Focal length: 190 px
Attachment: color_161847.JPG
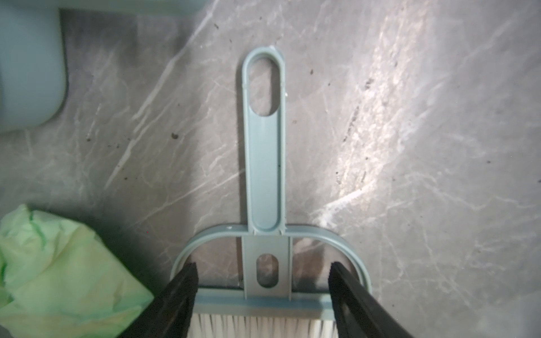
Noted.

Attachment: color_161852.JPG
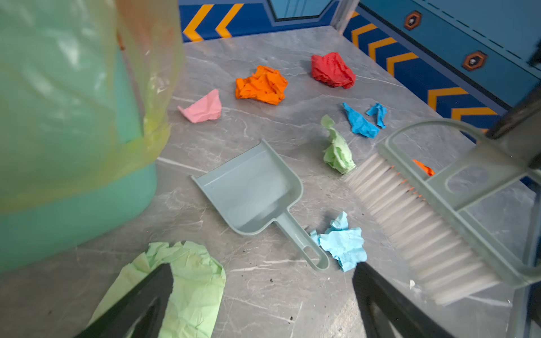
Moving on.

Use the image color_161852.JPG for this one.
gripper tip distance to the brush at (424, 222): 0.126m
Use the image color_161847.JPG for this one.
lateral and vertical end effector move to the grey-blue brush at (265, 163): right: 0.002m, up: 0.047m
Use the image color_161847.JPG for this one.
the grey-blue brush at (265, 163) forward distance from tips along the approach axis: 0.022m
